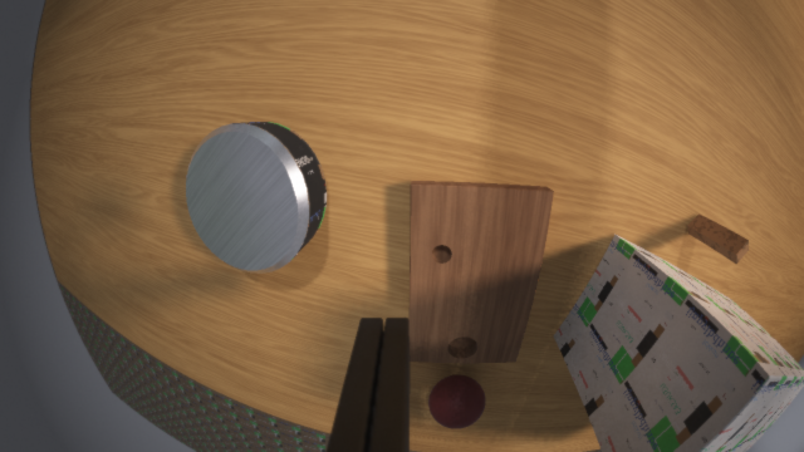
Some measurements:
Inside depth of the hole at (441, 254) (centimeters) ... 0.7cm
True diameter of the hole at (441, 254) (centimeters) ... 1.1cm
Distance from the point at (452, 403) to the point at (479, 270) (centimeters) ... 9.6cm
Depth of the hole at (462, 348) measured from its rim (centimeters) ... 1.0cm
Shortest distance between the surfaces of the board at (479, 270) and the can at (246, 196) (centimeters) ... 4.8cm
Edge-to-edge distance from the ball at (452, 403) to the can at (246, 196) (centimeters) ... 13.4cm
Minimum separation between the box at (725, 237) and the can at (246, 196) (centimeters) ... 25.6cm
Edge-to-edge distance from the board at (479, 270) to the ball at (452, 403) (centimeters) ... 1.3cm
